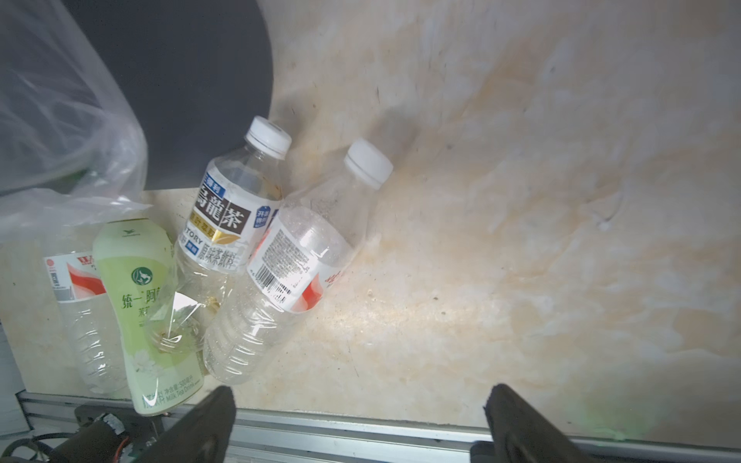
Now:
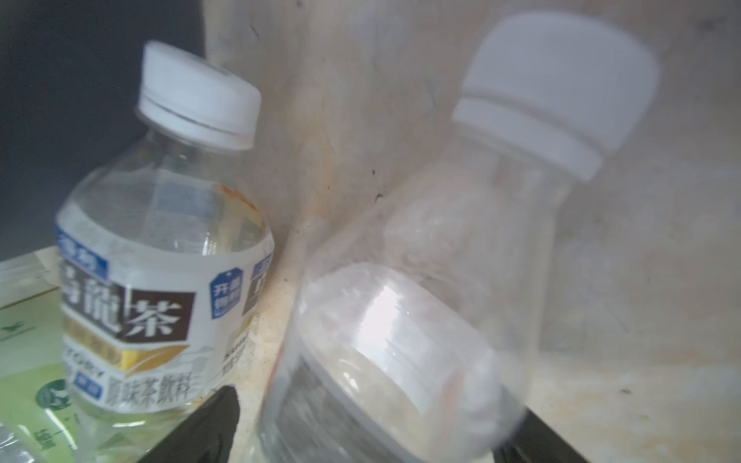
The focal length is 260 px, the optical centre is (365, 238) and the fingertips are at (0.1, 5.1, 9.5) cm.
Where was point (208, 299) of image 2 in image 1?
[255, 216]
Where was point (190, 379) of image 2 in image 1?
[234, 258]
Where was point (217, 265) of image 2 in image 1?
[262, 202]
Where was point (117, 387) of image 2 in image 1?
[206, 249]
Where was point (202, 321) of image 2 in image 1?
[249, 227]
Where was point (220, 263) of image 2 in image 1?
[263, 202]
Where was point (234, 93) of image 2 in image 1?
[282, 138]
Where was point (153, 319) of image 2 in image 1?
[232, 218]
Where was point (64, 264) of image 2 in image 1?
[204, 189]
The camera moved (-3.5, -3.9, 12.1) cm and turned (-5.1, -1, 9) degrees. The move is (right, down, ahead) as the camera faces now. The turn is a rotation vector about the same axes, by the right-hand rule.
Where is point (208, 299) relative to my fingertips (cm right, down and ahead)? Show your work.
Match in image 1: (255, 216)
Lens distortion: small, but non-square pixels can throw off triangulation
Estimated depth ≈ 8.8 cm
Right of the camera ≈ -5.3 cm
Down from the camera ≈ 1.9 cm
Offset = (right, down, depth) - fingertips = (-5.3, 1.9, 8.8) - (0.1, 5.1, 9.5) = (-5.4, -3.2, -0.7) cm
Between the fingers? no
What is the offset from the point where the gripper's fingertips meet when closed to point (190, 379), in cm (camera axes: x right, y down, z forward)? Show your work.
Match in image 1: (234, 258)
Lens distortion: small
Without the rotation = (234, 258) rotated by (5.1, 1, -9) degrees = (243, 254)
Shift in y = 254 - 379 = -125 px
Pixels from centre = 254 - 238 = 16 px
Depth = (focal length · move down - pixels from centre · move ahead) / shift = (260 · (-3.9) - 16 · 12.1) / (-125) = (-1014 - 193.6) / (-125) = -1207.6 / (-125) = 9.7 cm
Right of the camera ≈ -6.6 cm
Down from the camera ≈ 5.0 cm
Offset = (right, down, depth) - fingertips = (-6.6, 5.0, 9.7) - (0.1, 5.1, 9.5) = (-6.7, -0.1, 0.2) cm
Between the fingers? no
